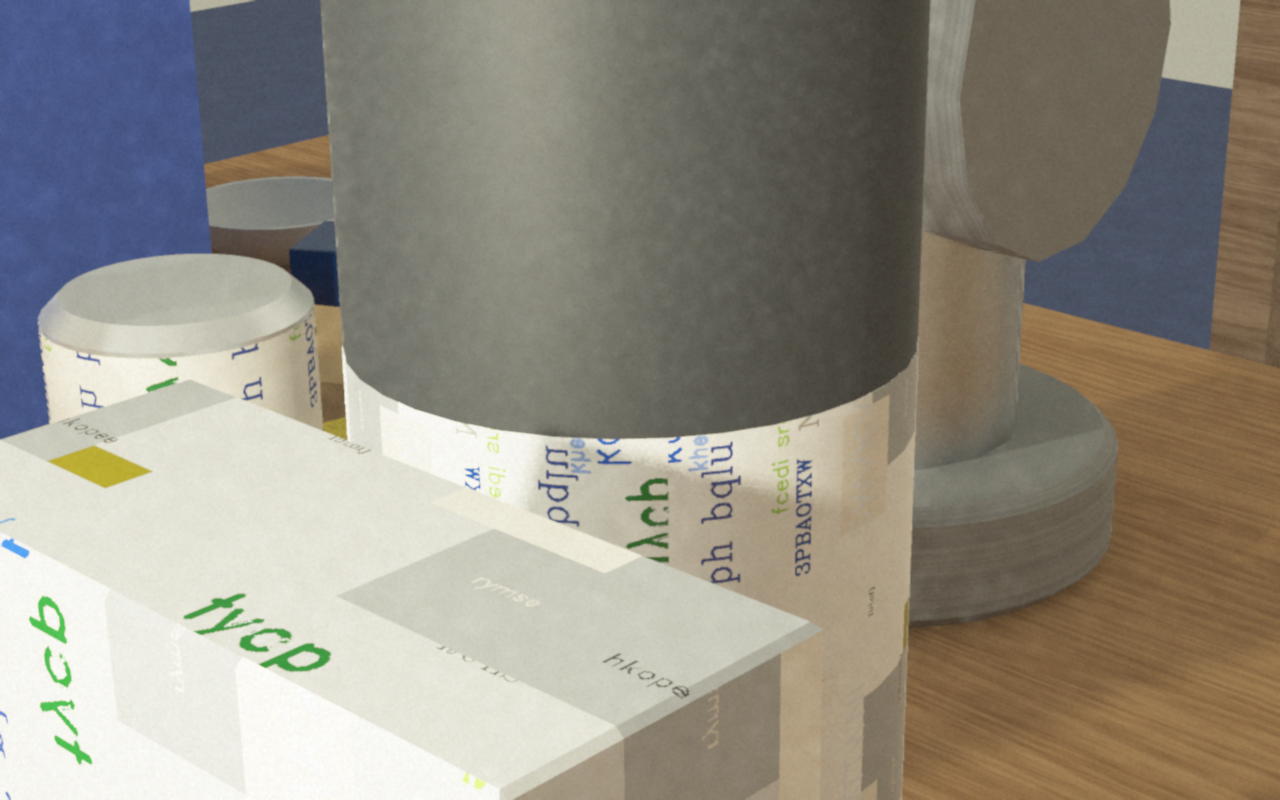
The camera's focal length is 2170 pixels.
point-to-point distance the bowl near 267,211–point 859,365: 65 cm.
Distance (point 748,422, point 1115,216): 393 cm.
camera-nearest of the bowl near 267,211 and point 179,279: Point 179,279.
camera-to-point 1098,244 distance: 394 cm.
